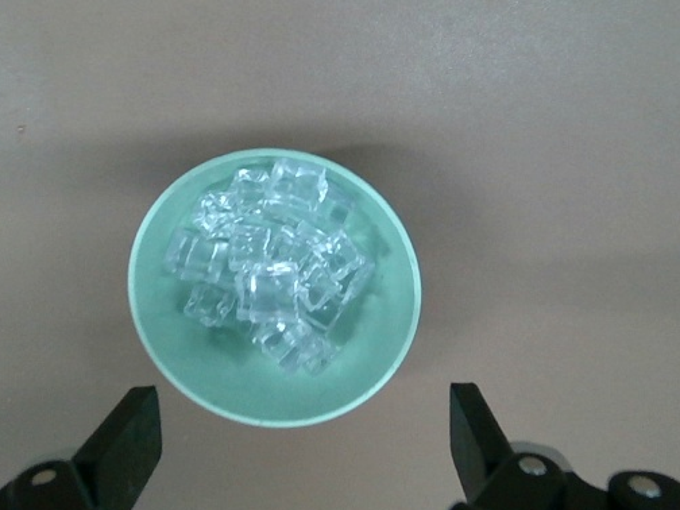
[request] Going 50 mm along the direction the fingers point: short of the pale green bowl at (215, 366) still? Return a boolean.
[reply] True
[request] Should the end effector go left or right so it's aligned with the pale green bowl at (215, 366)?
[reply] Looks like left.
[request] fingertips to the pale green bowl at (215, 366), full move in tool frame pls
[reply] Move the gripper 52 mm left, 34 mm down and 101 mm forward.
